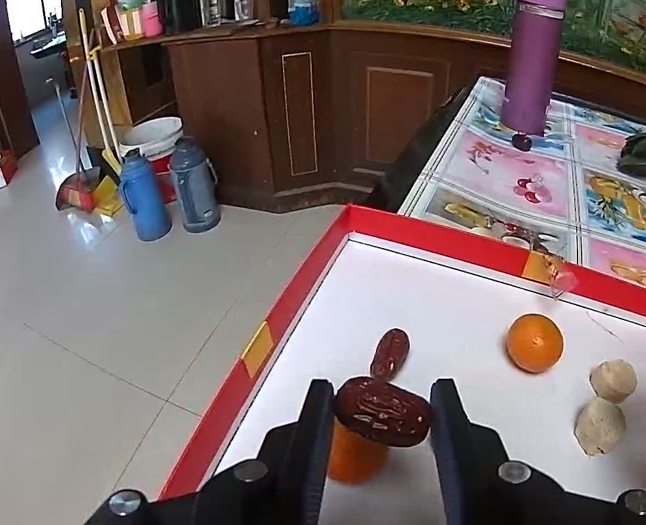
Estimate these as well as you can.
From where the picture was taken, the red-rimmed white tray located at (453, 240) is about 26.6 centimeters away.
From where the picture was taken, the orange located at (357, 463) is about 15.5 centimeters away.
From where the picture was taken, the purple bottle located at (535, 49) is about 41.5 centimeters away.
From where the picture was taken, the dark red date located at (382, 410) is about 10.6 centimeters away.
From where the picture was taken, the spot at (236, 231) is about 161.5 centimeters away.
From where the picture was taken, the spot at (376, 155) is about 152.5 centimeters away.
